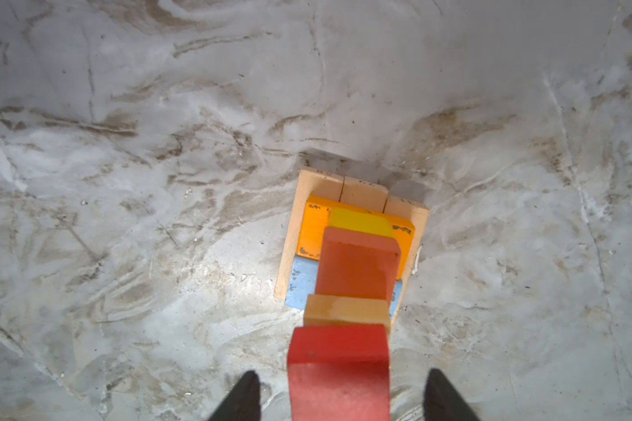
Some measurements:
Operator: fingers -> the yellow block at (x=327, y=309): lateral, vertical, depth? [metres] A rough figure will do.
Robot: 0.00 m left, 0.01 m up, 0.02 m forward
Operator: aim check on the red block at (x=338, y=355), tolerance 0.03 m
Yes or no?
Robot: yes
Operator: Depth estimate for the red block at (x=338, y=355), please. [metres] A rough figure will do.
Robot: 0.09 m
